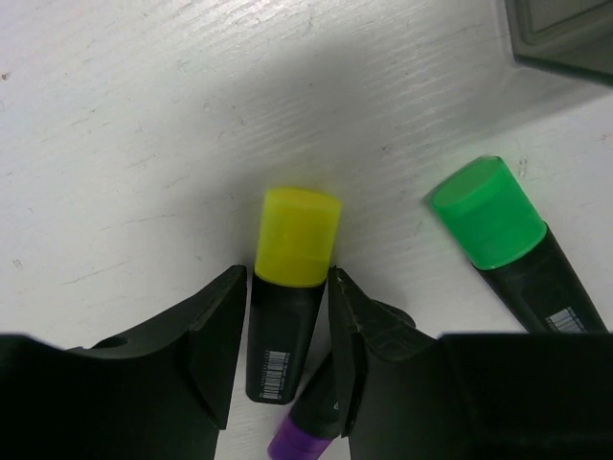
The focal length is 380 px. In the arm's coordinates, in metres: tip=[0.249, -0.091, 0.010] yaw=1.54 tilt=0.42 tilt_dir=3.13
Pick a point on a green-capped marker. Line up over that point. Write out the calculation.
Green-capped marker: at (482, 205)
Where the gripper would land: (285, 275)
Gap right in the image: about 0.063 m
Gap up in the image: about 0.037 m
Image right, in the arm's axes = (cos(yaw), sin(yaw)) = (cos(1.54), sin(1.54)) = (0.031, 1.000)
Image up, in the arm's axes = (-sin(yaw), cos(yaw)) = (-1.000, 0.031)
Move = gap right * image right + gap up * image up = 0.063 * (0.031, 1.000) + 0.037 * (-1.000, 0.031) = (-0.035, 0.064) m
Goal = tip + move = (0.249, -0.091) + (-0.035, 0.064) = (0.214, -0.027) m
Length of the move = sqrt((-0.035)^2 + 0.064^2) = 0.073 m
Lined up already (within 0.02 m)? 0.073 >= 0.02, so no
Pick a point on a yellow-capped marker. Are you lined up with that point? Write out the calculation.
Yellow-capped marker: at (299, 224)
Where the gripper would land: (285, 275)
Gap right in the image: about 0.005 m
Gap up in the image: about 0.029 m
Image right, in the arm's axes = (cos(yaw), sin(yaw)) = (cos(1.54), sin(1.54)) = (0.031, 1.000)
Image up, in the arm's axes = (-sin(yaw), cos(yaw)) = (-1.000, 0.031)
Move = gap right * image right + gap up * image up = 0.005 * (0.031, 1.000) + 0.029 * (-1.000, 0.031) = (-0.029, 0.006) m
Goal = tip + move = (0.249, -0.091) + (-0.029, 0.006) = (0.220, -0.085) m
Length of the move = sqrt((-0.029)^2 + 0.006^2) = 0.030 m
Lined up (within 0.02 m)? 0.030 >= 0.02, so no
